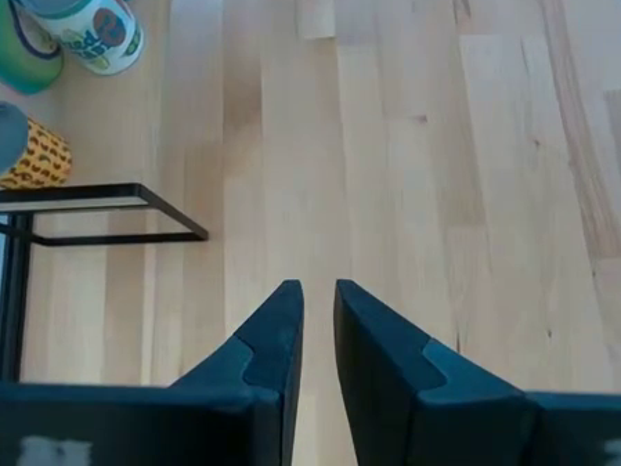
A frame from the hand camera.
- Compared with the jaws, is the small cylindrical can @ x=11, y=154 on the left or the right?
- Pretty sure it's left.
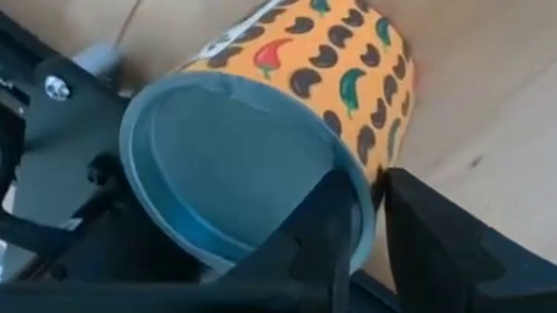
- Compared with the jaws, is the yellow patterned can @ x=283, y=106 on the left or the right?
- Pretty sure it's left.
